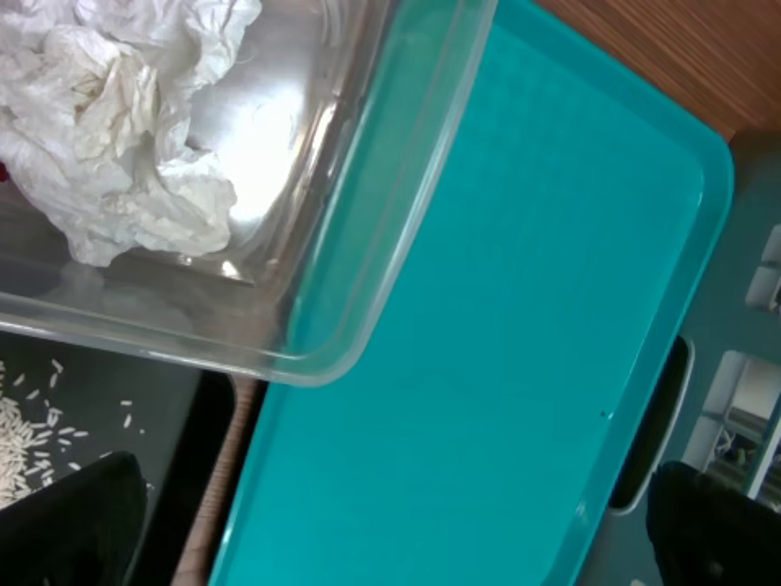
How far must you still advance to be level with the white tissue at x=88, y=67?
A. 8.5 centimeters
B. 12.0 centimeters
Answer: B
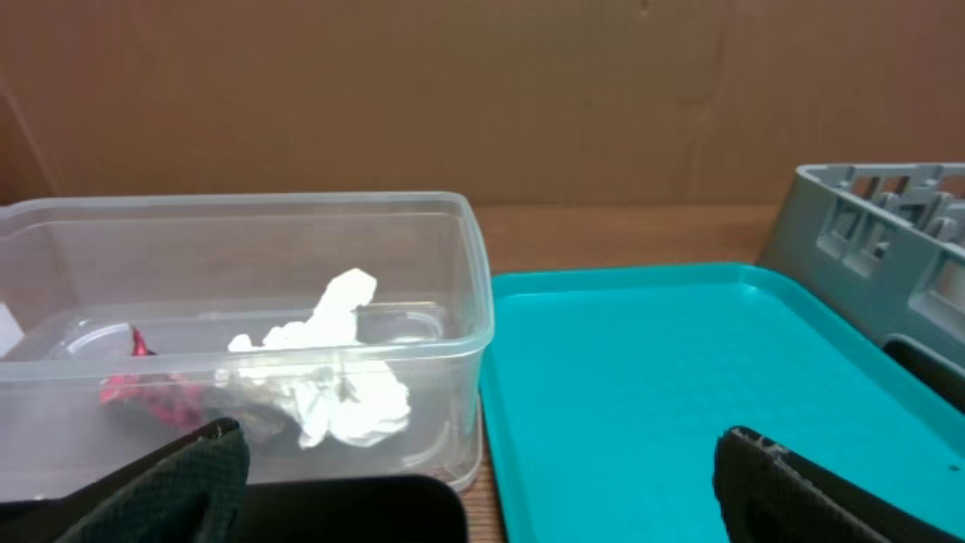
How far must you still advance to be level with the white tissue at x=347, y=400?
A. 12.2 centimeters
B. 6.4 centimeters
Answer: A
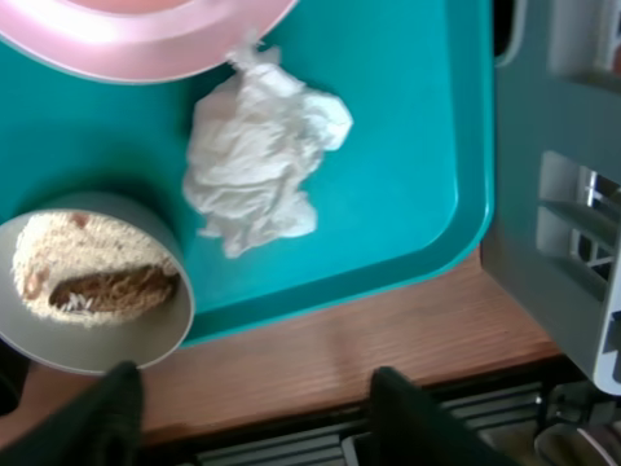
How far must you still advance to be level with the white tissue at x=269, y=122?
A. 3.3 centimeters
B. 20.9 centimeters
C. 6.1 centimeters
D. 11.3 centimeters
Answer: D
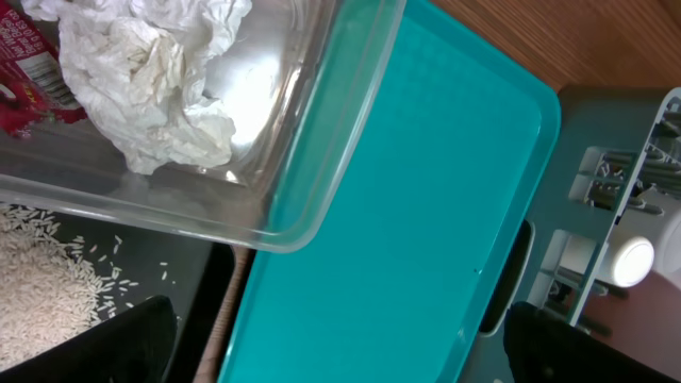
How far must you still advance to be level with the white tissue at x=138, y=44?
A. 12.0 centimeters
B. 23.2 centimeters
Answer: A
